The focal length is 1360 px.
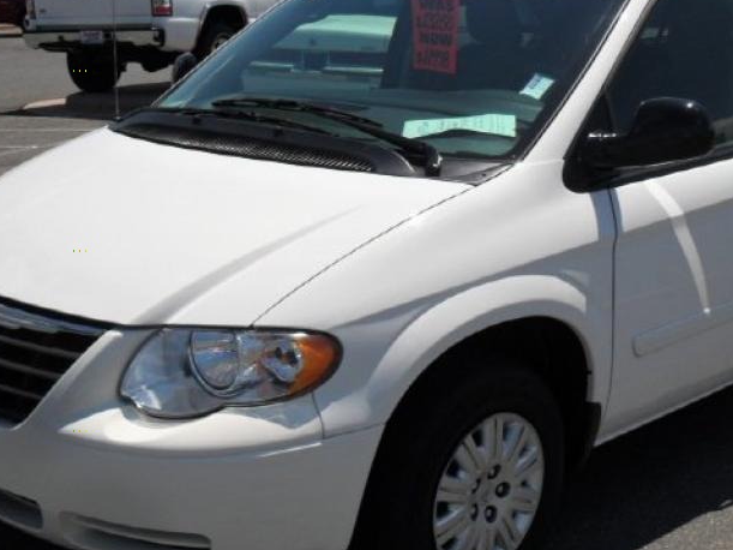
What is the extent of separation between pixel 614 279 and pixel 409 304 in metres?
0.82

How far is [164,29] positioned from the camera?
16.3 meters

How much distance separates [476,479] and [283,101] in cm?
143

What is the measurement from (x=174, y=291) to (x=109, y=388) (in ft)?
0.90

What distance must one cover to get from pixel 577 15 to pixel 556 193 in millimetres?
712

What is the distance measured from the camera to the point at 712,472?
4802 millimetres

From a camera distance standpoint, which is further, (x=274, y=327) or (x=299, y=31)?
(x=299, y=31)

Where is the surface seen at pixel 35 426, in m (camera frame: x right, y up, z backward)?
(-0.78, -0.36, -3.24)

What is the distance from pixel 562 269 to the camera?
3.70 metres

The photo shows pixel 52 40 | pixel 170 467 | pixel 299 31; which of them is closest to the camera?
pixel 170 467

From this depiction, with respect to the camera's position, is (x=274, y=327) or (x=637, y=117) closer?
(x=274, y=327)

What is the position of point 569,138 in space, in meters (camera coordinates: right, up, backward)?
(0.57, 0.39, -3.83)

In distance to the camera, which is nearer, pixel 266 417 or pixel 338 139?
pixel 266 417

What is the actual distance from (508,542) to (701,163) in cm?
137

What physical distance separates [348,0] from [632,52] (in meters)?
1.20

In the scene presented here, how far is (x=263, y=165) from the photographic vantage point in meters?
3.89

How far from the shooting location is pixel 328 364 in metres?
3.19

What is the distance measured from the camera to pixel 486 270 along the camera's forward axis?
351 cm

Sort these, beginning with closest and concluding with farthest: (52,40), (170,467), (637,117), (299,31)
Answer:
(170,467), (637,117), (299,31), (52,40)

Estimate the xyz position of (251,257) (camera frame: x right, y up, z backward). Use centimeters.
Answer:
(-28, 4, -333)

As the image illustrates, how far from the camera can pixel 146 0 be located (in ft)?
54.2

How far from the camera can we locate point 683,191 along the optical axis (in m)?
4.10

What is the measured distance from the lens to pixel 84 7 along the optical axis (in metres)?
16.2
